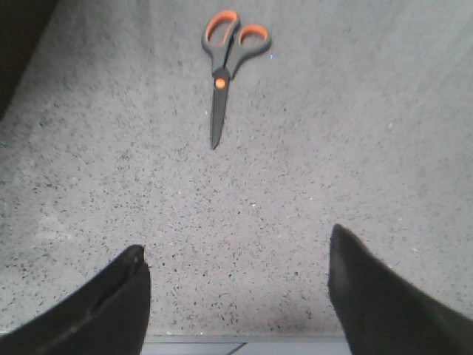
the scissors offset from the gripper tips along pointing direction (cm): 33.0
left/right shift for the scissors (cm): left: 1.1
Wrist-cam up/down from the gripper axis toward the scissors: up
